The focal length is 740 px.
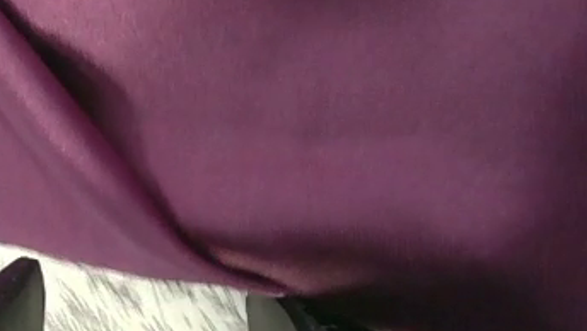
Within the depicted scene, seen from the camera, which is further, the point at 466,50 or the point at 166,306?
the point at 166,306

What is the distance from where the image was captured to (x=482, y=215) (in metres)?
0.102

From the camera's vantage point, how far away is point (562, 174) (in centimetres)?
9.7

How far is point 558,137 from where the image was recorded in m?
0.096

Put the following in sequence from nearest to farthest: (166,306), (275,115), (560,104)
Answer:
(560,104) → (275,115) → (166,306)

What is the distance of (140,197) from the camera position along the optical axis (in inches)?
5.46

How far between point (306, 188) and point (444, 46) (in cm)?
3.1

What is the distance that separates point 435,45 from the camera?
10.0 centimetres

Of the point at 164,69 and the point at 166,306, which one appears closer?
the point at 164,69

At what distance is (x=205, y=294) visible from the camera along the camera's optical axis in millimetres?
171

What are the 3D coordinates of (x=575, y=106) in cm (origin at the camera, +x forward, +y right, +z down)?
(9.4, 3.2, -0.7)

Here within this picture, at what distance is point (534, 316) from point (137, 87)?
0.074 meters

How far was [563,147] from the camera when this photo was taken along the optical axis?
96 mm

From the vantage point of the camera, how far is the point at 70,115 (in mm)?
141

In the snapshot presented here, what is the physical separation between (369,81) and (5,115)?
8.7 cm

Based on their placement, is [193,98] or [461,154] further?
[193,98]

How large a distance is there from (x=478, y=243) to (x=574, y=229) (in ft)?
0.038

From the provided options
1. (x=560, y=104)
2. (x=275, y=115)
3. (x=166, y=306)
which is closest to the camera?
(x=560, y=104)

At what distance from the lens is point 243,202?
0.125m

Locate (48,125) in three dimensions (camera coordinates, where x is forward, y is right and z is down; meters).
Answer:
(0.142, -0.049, -0.008)

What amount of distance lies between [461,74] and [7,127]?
10.3 centimetres

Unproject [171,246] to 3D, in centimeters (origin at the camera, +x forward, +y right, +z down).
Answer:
(13.8, -2.3, 1.5)

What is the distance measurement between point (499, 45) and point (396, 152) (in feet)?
0.066
